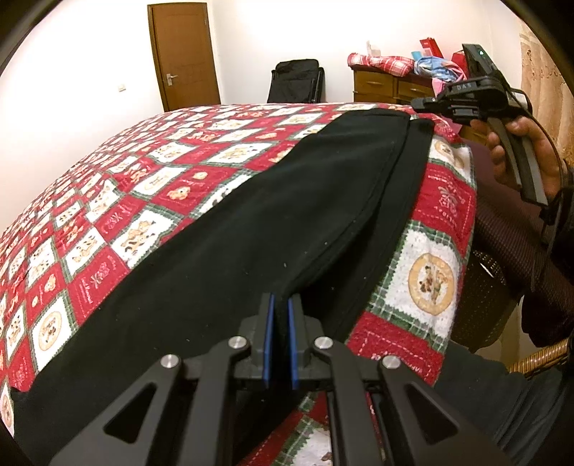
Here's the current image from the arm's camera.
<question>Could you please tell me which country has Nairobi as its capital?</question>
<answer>Kenya</answer>
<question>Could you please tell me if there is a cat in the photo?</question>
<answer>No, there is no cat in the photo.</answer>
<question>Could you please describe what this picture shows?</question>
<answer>A black garment is spread out on a bed with a red and white patchwork cover, while a hand on the right holds a gripper-like device and a wooden door stands in the background.</answer>
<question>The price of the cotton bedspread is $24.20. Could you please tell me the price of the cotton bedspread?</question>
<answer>The cotton bedspread costs $24.20.</answer>
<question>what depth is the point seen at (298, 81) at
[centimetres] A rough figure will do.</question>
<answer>183 cm</answer>
